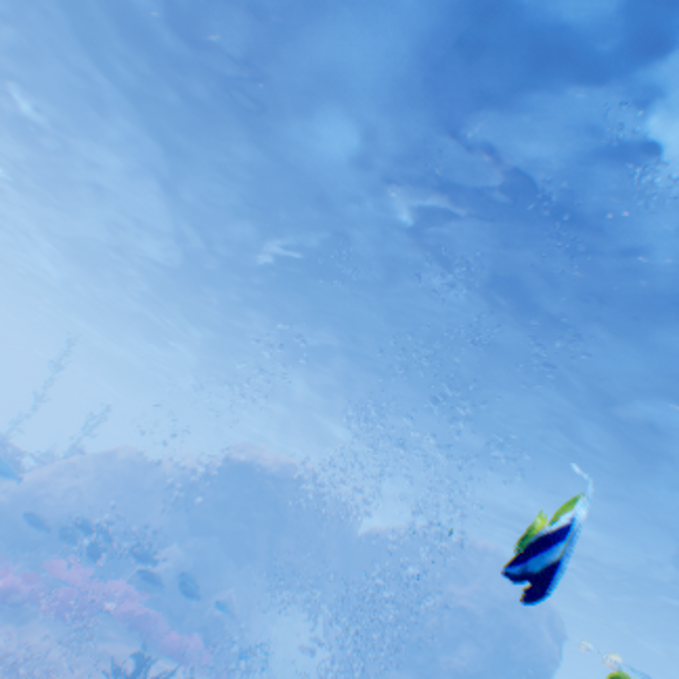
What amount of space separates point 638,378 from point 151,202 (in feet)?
52.0

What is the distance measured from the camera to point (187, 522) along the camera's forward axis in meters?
23.7

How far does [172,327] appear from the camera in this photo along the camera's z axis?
1327 inches

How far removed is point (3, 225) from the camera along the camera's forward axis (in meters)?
34.9

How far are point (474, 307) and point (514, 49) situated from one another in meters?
7.62

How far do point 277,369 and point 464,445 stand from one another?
9.28 m

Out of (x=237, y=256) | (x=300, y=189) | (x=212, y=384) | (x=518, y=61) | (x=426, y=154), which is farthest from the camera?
(x=212, y=384)

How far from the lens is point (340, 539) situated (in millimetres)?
24054

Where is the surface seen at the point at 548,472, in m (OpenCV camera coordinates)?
(7.29, 4.64, 23.13)

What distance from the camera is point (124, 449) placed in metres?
23.0

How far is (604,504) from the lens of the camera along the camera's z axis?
22716 millimetres

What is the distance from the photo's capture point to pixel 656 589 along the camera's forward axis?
27.0m

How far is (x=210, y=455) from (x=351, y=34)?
18389mm

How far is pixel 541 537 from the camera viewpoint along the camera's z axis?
2.76 m

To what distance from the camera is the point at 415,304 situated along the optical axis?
1847 centimetres

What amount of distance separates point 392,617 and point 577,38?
1926 cm

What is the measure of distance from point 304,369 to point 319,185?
12899 mm

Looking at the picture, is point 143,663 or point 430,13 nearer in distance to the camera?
point 430,13

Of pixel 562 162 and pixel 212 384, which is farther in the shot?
pixel 212 384

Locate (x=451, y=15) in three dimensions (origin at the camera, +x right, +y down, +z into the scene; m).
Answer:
(1.75, -5.02, 10.40)

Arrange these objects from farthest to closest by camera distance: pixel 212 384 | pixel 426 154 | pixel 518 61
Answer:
1. pixel 212 384
2. pixel 426 154
3. pixel 518 61

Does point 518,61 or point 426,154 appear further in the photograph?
point 426,154

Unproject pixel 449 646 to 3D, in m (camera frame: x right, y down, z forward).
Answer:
(3.66, 10.15, 22.00)
